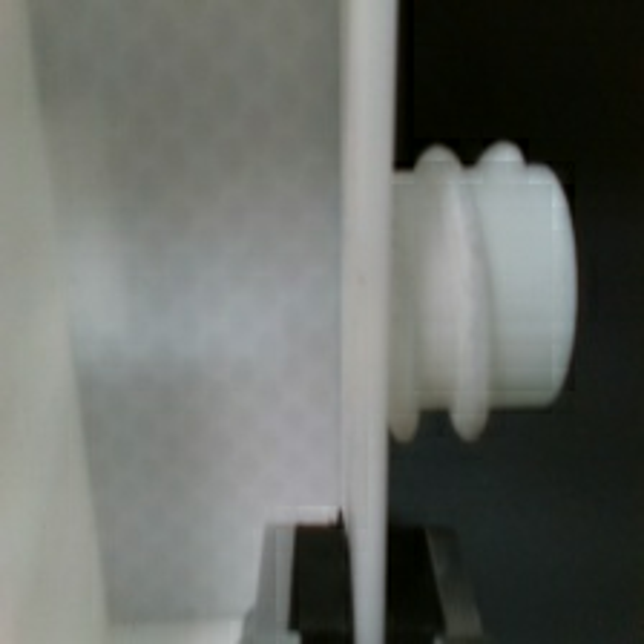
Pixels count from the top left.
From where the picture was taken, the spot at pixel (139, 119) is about 9.8 cm away.
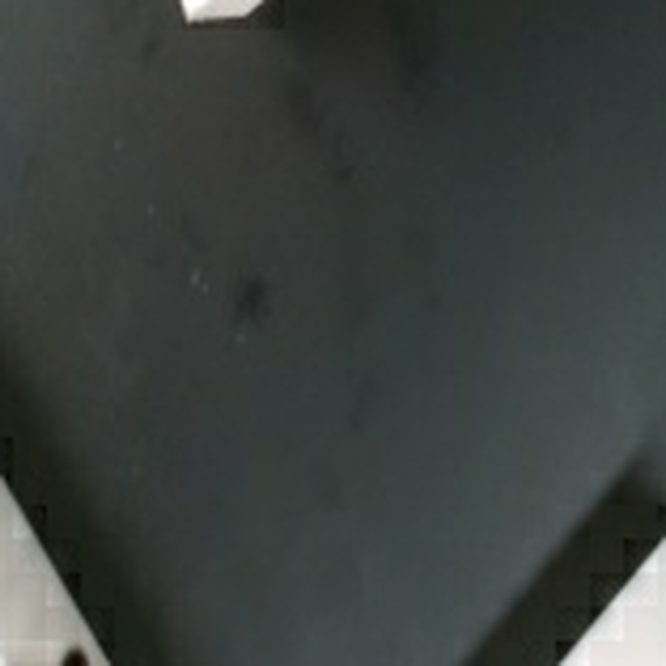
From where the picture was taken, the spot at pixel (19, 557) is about 19.4 cm away.
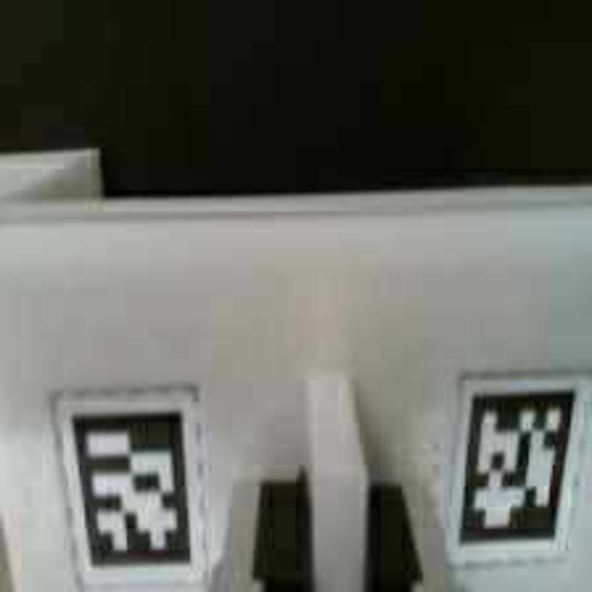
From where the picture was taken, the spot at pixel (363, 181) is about 13.4 cm away.
